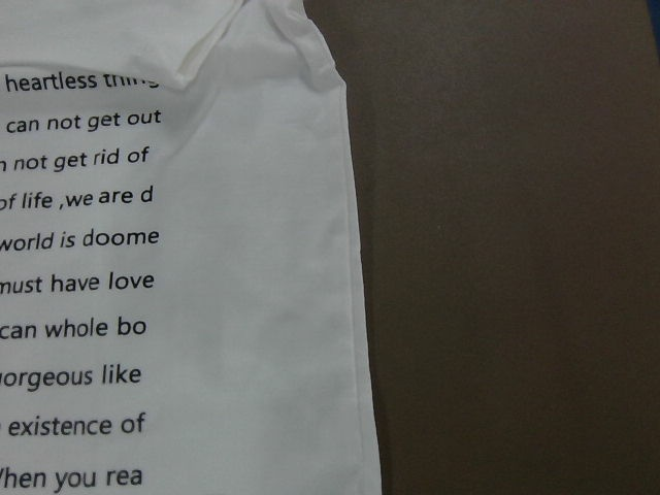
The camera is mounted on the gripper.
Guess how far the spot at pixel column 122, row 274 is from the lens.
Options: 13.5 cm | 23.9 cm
23.9 cm
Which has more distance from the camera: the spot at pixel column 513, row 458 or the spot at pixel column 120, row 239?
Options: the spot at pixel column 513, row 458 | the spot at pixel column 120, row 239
the spot at pixel column 120, row 239
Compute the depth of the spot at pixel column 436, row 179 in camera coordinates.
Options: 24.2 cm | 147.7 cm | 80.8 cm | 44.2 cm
24.2 cm
